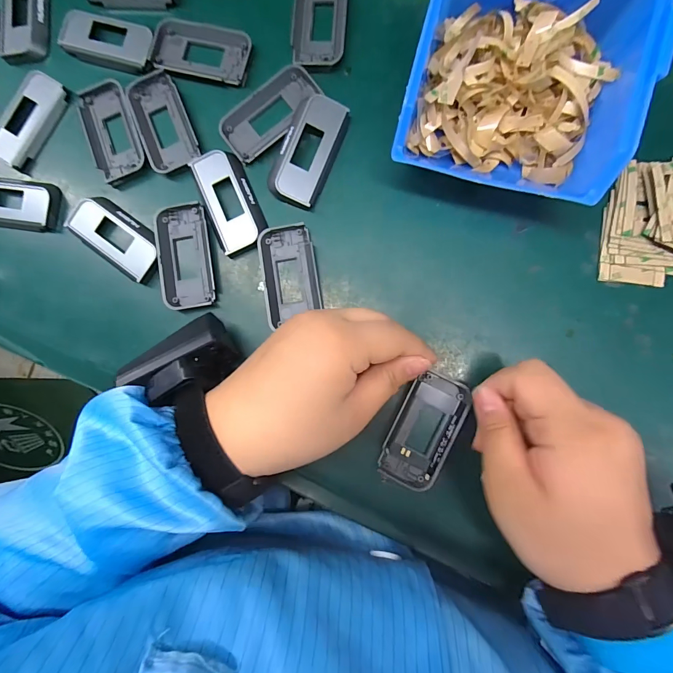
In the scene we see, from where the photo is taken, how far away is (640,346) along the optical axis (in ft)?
0.81

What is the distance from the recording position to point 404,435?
25.1 centimetres

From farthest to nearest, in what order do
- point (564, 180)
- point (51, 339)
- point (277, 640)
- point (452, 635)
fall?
1. point (51, 339)
2. point (564, 180)
3. point (452, 635)
4. point (277, 640)

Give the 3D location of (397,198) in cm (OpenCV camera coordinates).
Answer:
(4.2, -9.6, 25.3)

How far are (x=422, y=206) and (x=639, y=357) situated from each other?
173mm

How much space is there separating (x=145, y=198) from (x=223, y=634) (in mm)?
275

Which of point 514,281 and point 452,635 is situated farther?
point 514,281

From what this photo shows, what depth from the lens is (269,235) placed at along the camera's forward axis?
0.841ft

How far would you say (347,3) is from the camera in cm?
25.6

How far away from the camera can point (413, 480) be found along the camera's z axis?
24.8cm

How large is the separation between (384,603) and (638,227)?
0.27m

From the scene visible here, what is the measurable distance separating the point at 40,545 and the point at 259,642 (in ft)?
0.45

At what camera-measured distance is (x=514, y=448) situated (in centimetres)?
20.3

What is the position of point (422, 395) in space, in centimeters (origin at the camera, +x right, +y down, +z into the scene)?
(5.8, 3.9, 25.1)

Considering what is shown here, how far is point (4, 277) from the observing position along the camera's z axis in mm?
268

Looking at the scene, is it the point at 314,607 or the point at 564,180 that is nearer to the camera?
the point at 314,607

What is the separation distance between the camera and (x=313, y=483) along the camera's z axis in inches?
10.07

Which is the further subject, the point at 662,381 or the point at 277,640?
the point at 662,381

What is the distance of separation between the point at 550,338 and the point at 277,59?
0.27 m

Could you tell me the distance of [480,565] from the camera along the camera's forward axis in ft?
0.83

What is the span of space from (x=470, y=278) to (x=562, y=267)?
6.1cm

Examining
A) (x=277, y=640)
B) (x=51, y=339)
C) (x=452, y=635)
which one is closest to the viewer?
(x=277, y=640)

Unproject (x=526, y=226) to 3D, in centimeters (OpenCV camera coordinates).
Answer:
(12.7, -7.5, 24.9)
